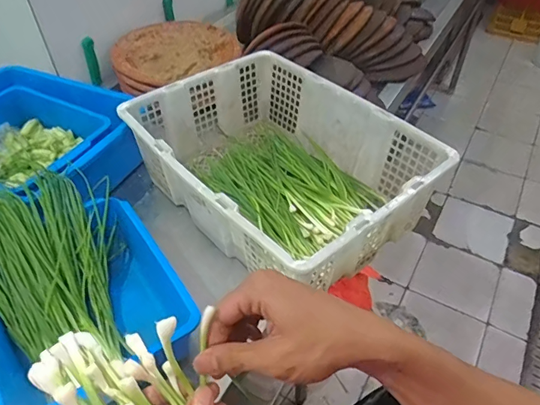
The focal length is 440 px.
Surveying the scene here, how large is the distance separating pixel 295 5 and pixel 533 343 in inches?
53.90

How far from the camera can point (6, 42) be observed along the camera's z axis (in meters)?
1.23

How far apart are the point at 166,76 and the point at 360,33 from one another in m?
0.51

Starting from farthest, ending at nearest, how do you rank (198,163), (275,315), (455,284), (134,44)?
1. (455,284)
2. (134,44)
3. (198,163)
4. (275,315)

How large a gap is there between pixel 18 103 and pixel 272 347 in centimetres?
90.9

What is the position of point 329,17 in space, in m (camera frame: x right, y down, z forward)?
(0.155, -0.478, 1.130)

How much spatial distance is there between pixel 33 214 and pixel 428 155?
0.62m

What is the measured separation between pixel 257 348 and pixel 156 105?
1.969 ft

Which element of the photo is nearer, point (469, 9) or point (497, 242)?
point (497, 242)

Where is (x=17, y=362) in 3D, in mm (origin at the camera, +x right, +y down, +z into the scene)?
(-326, 206, 564)

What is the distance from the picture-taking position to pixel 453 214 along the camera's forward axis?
1.91 m

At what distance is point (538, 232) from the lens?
180.5 centimetres

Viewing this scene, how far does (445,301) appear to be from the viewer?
1.63 meters

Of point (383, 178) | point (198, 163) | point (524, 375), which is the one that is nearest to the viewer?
point (383, 178)

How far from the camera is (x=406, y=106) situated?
6.716 feet

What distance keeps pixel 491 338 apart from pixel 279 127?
1137mm

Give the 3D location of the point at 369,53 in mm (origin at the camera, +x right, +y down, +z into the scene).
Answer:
(264, -395, 1159)

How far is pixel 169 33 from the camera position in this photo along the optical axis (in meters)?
1.20

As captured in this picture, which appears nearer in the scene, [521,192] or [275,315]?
[275,315]

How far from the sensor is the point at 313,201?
744 millimetres

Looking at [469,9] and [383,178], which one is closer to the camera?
[383,178]

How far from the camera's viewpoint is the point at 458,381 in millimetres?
321

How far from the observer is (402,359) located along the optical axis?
0.31m
